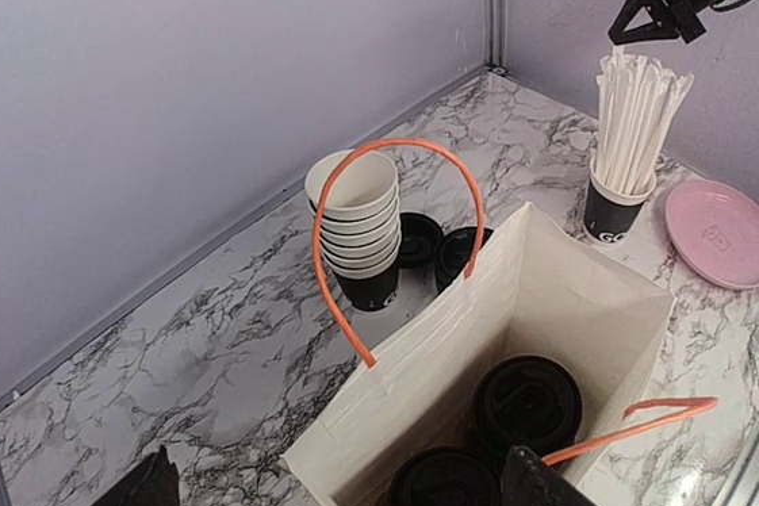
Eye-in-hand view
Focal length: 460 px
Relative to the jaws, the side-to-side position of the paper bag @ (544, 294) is 15 centimetres right.
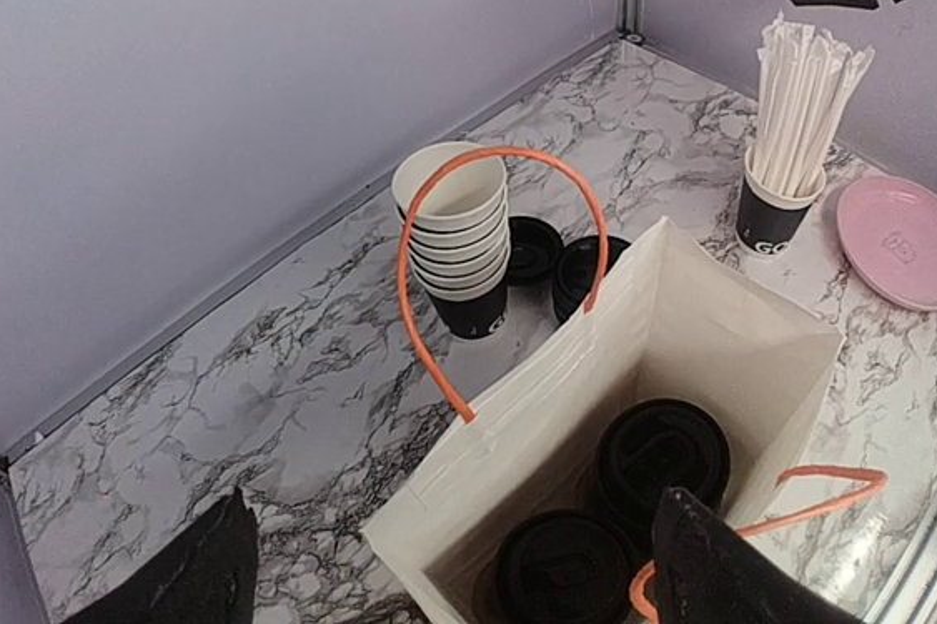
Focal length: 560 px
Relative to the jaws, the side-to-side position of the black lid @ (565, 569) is 7 centimetres right.
